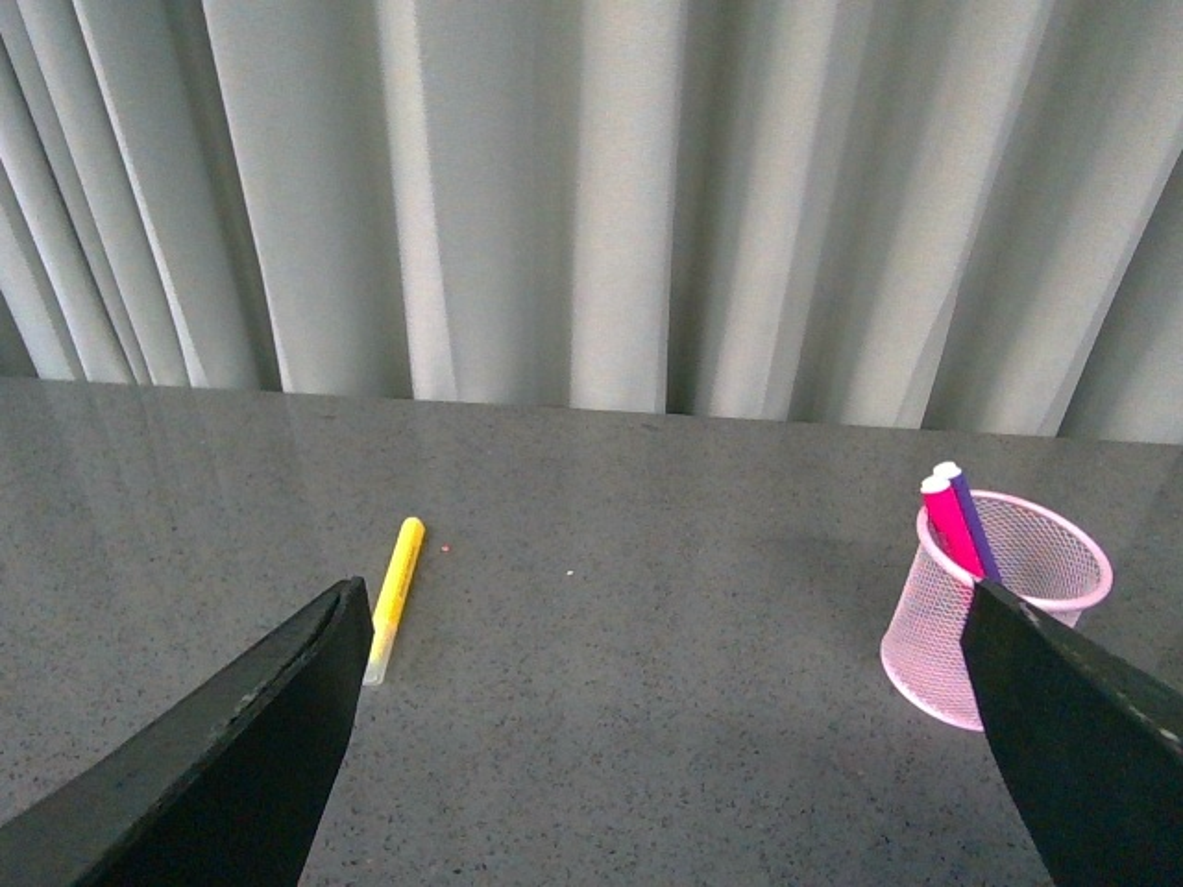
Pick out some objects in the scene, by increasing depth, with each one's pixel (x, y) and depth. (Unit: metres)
1. blue marker: [951, 472]; 0.374 m
2. pink marker: [943, 509]; 0.382 m
3. pink mesh cup: [1043, 558]; 0.391 m
4. yellow marker: [394, 592]; 0.441 m
5. white curtain: [897, 213]; 0.594 m

